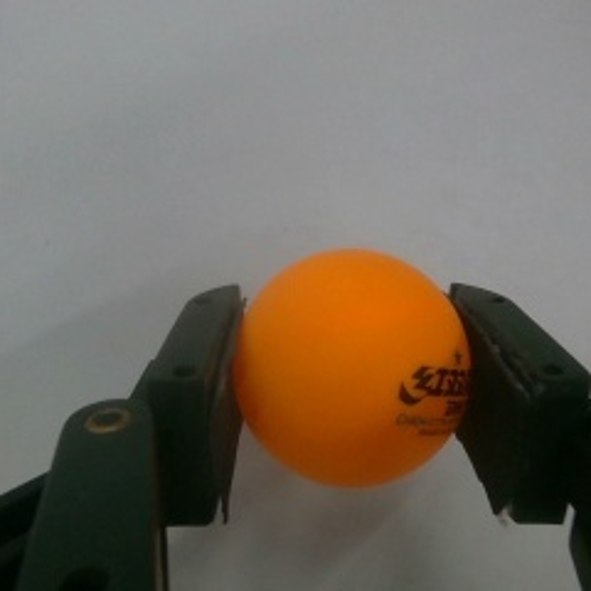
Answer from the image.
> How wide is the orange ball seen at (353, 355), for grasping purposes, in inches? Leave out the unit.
1.4
